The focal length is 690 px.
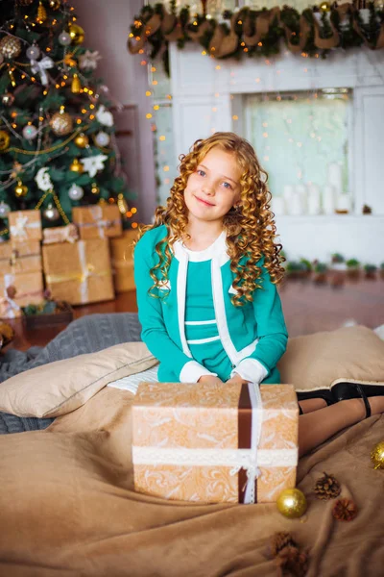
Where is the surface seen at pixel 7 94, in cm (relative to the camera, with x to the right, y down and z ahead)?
(-114, -119, 427)

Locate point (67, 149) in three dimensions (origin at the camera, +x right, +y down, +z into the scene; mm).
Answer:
(-809, -903, 4508)

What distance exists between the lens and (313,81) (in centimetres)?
532

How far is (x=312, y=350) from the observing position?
103 inches

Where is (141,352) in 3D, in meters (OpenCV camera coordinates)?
(-0.18, 0.23, 2.52)

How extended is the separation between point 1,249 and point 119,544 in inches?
121

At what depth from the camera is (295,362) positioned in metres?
2.55

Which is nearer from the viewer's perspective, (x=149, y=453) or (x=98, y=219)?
(x=149, y=453)

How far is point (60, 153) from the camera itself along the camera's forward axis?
14.8ft

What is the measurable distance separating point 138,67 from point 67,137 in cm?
129

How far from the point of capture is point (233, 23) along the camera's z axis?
16.4 ft

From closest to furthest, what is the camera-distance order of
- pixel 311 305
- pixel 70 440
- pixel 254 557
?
pixel 254 557 < pixel 70 440 < pixel 311 305

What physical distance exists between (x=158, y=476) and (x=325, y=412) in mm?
728

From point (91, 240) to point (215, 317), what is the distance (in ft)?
8.52

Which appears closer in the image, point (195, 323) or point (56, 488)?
point (56, 488)

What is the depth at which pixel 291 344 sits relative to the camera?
272 cm

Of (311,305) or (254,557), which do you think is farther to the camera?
(311,305)

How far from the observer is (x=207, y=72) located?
5469 millimetres

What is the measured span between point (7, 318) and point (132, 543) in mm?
2995

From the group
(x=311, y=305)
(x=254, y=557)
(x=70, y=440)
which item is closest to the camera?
(x=254, y=557)

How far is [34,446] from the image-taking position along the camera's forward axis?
6.17 ft

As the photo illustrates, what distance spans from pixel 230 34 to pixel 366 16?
100cm

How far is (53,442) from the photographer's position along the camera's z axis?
190 centimetres
